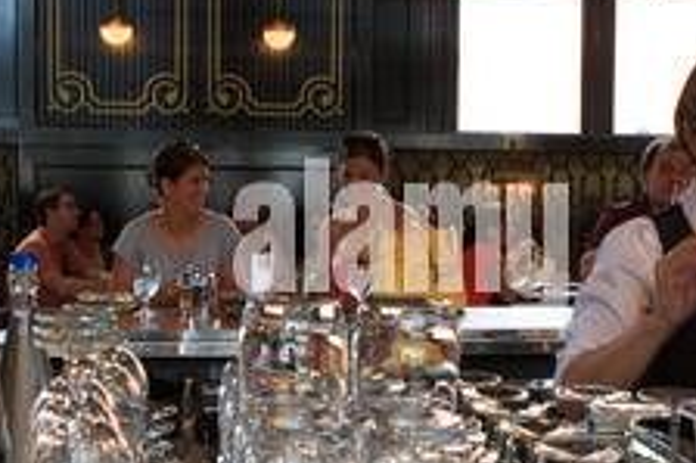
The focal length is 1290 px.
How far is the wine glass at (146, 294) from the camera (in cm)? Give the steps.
Opposite edges: (146, 263), (146, 325)
True size ≈ 21.2 cm
Apparent size = 325 − 263 = 62 px
Distance from the camera = focal length × true size / apparent size = 1290 × 21.2 / 62 = 441.1 cm
